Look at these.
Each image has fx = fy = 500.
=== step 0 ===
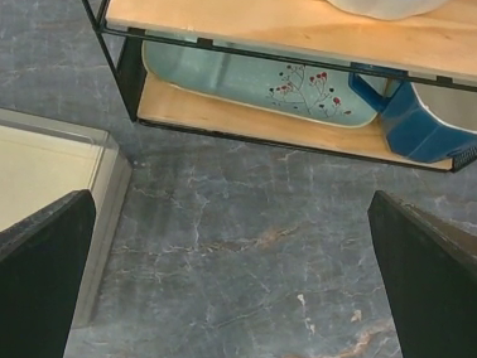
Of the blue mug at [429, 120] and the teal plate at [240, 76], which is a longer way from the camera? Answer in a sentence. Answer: Of the blue mug at [429, 120] and the teal plate at [240, 76], the more remote from the camera is the teal plate.
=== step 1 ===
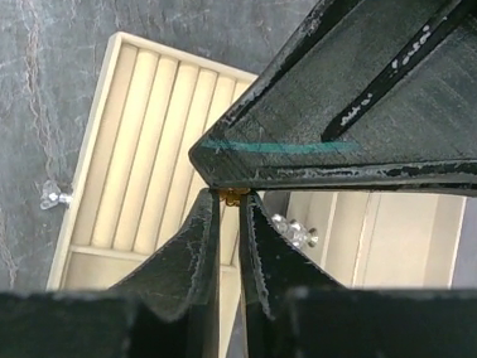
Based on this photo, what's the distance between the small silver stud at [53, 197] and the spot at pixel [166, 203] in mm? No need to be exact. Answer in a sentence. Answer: distance from the small silver stud at [53, 197] to the spot at pixel [166, 203] is roughly 77 mm
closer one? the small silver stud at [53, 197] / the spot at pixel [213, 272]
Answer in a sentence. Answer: Looking at the small silver stud at [53, 197] and the spot at pixel [213, 272], the camera sits closer to the spot at pixel [213, 272].
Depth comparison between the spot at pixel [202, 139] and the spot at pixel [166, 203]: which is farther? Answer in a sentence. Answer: In terms of distance to the camera, between the spot at pixel [202, 139] and the spot at pixel [166, 203] the larger belongs to the spot at pixel [166, 203].
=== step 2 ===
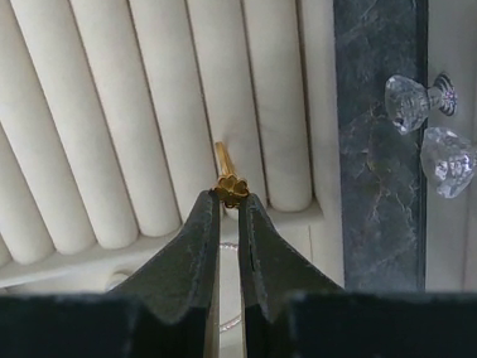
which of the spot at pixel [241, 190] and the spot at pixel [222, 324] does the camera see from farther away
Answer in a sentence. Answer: Of the spot at pixel [241, 190] and the spot at pixel [222, 324], the more remote from the camera is the spot at pixel [222, 324].
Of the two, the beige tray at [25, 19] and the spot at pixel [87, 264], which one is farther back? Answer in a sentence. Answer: Comparing how far the beige tray at [25, 19] and the spot at pixel [87, 264] are from the camera, the farther is the spot at pixel [87, 264].
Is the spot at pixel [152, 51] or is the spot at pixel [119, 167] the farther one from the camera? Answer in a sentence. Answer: For the spot at pixel [152, 51] versus the spot at pixel [119, 167], the deeper object is the spot at pixel [119, 167].
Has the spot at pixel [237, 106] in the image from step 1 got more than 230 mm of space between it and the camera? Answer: No.
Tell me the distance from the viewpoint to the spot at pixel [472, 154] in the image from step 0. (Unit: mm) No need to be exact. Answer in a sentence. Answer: The z-distance from the camera to the spot at pixel [472, 154] in the image from step 0 is 401 mm.
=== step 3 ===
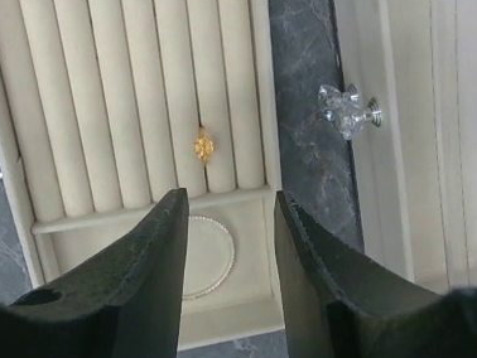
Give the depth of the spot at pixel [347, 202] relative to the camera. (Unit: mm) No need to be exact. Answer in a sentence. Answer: Relative to the camera, the spot at pixel [347, 202] sits at a depth of 304 mm.
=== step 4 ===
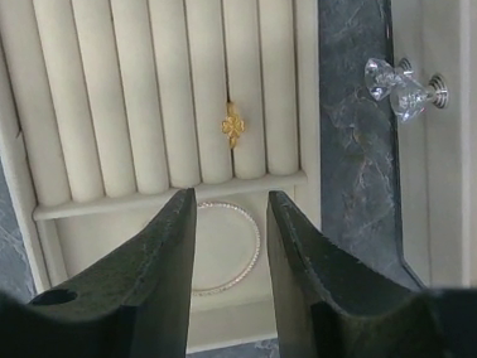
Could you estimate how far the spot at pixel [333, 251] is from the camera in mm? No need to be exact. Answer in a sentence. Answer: The distance from the camera to the spot at pixel [333, 251] is 99 mm.
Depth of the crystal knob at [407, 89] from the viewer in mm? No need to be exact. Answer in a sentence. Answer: The camera sees the crystal knob at [407, 89] at a depth of 189 mm.
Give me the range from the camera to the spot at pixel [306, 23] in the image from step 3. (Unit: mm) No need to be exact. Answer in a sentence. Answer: The scene depth at the spot at pixel [306, 23] in the image from step 3 is 259 mm.
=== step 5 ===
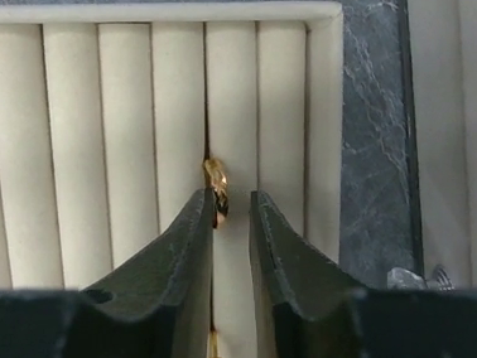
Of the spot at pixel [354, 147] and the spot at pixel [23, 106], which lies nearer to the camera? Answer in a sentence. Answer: The nearer to the camera, of the spot at pixel [354, 147] and the spot at pixel [23, 106], is the spot at pixel [23, 106].
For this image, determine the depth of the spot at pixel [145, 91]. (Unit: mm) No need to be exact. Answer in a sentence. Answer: Measured from the camera, the spot at pixel [145, 91] is 140 mm away.
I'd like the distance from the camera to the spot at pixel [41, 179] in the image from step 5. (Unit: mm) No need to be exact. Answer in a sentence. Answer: The z-distance from the camera to the spot at pixel [41, 179] in the image from step 5 is 143 mm.
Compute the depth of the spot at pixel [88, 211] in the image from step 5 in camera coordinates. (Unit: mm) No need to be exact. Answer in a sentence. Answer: The estimated depth of the spot at pixel [88, 211] in the image from step 5 from the camera is 148 mm.
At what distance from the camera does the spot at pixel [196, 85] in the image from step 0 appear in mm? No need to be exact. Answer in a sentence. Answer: In camera coordinates, the spot at pixel [196, 85] in the image from step 0 has a depth of 433 mm.
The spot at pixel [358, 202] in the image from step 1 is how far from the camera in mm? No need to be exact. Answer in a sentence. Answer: The spot at pixel [358, 202] in the image from step 1 sits 391 mm from the camera.
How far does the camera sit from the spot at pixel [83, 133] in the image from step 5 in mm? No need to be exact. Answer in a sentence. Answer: From the look of it, the spot at pixel [83, 133] in the image from step 5 is 140 mm from the camera.
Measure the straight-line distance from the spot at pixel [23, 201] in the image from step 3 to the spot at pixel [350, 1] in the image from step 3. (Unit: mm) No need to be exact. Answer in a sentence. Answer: The 3D distance between the spot at pixel [23, 201] in the image from step 3 and the spot at pixel [350, 1] in the image from step 3 comes to 186 mm.
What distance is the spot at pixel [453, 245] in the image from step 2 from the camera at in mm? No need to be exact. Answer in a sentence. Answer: In camera coordinates, the spot at pixel [453, 245] in the image from step 2 has a depth of 179 mm.
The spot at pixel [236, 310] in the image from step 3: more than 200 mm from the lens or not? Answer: Yes.
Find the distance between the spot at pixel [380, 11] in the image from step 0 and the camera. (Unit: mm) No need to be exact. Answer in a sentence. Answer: The spot at pixel [380, 11] in the image from step 0 has a depth from the camera of 283 mm.
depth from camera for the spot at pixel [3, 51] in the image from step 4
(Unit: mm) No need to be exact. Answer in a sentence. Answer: The depth of the spot at pixel [3, 51] in the image from step 4 is 195 mm.
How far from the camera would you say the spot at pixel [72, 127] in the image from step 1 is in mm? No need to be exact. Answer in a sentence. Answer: The distance from the camera to the spot at pixel [72, 127] in the image from step 1 is 334 mm.
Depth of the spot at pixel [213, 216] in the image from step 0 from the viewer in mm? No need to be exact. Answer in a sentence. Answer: The z-distance from the camera to the spot at pixel [213, 216] in the image from step 0 is 436 mm.
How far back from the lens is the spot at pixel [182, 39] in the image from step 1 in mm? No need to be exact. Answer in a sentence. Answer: Looking through the camera, the spot at pixel [182, 39] in the image from step 1 is about 358 mm away.
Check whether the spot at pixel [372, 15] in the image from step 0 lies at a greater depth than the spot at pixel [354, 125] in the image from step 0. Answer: No.
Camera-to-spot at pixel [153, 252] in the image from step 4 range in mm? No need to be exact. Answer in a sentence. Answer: Seen from the camera, the spot at pixel [153, 252] in the image from step 4 lies at a depth of 98 mm.
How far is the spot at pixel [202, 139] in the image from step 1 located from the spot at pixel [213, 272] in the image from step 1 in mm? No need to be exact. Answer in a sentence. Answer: The 3D distance between the spot at pixel [202, 139] in the image from step 1 and the spot at pixel [213, 272] in the image from step 1 comes to 52 mm.
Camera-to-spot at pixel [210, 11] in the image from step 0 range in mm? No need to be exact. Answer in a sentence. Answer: From the lens, the spot at pixel [210, 11] in the image from step 0 is about 298 mm away.
